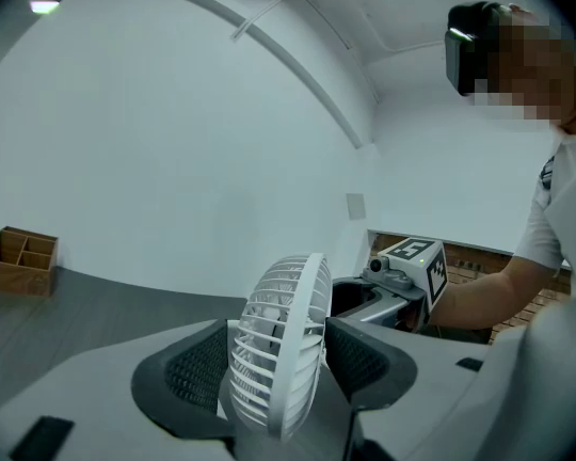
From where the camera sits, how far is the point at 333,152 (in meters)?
1.108

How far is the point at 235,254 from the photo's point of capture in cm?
70.7

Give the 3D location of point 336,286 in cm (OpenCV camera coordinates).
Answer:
(7.2, 8.1, 22.5)

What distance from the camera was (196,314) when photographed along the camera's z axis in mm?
454

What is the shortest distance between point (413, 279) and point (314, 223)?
0.887 meters

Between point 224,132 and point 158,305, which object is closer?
point 158,305

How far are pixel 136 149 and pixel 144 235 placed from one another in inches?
12.16

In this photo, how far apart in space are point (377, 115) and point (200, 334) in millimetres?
2176

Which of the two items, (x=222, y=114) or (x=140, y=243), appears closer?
(x=140, y=243)

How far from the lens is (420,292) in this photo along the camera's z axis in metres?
0.148

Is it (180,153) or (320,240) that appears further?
(320,240)

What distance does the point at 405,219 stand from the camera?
3.581 feet

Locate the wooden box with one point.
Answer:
[24,263]

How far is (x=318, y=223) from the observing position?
42.34 inches

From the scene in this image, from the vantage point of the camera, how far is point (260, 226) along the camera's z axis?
782 mm

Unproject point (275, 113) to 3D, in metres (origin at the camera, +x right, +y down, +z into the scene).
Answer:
(-0.056, -0.620, 0.759)

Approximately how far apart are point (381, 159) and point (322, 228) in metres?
0.931

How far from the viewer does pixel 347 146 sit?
1230 mm
